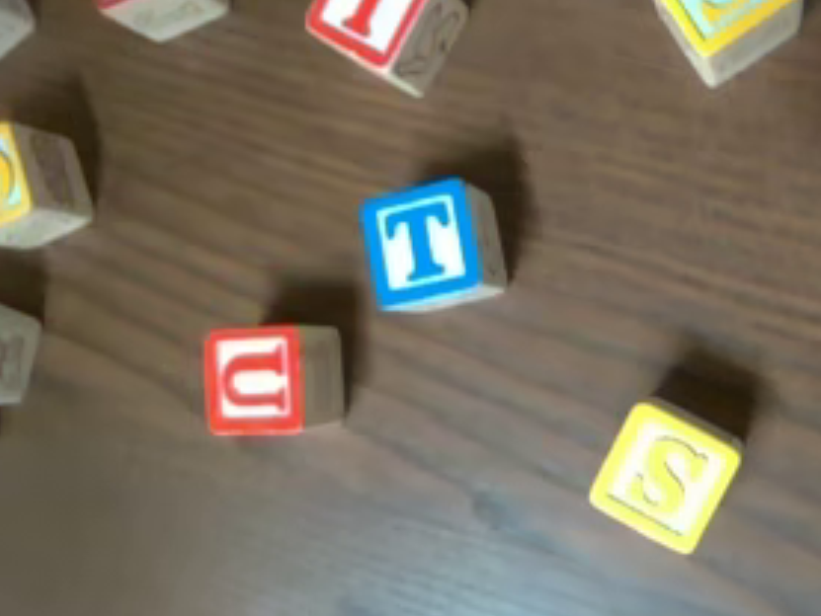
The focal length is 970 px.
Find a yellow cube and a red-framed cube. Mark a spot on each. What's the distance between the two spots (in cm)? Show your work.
Yellow cube: at (668, 469), depth: about 24.4 cm
Red-framed cube: at (274, 365), depth: about 27.3 cm
Difference in the image plane: about 11.0 cm
Depth difference = 27.3 - 24.4 = 2.9 cm
Distance = sqrt(difference in the image plane^2 + depth difference^2) = sqrt(11.0^2 + 2.9^2) = 11.4 cm
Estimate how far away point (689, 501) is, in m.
0.243
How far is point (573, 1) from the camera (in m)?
0.275
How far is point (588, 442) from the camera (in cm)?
28.0
